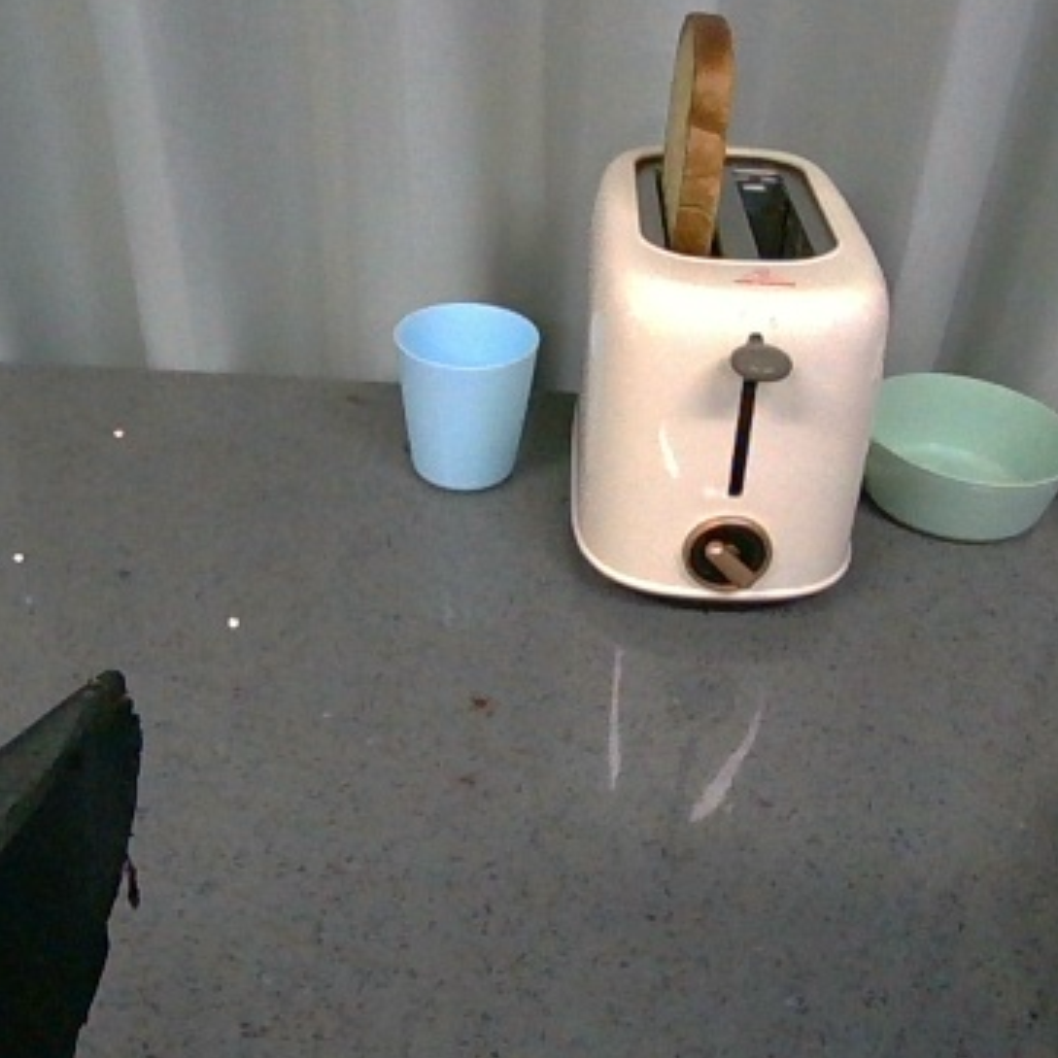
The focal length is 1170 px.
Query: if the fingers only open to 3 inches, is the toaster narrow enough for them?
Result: No
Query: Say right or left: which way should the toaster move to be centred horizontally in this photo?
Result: left
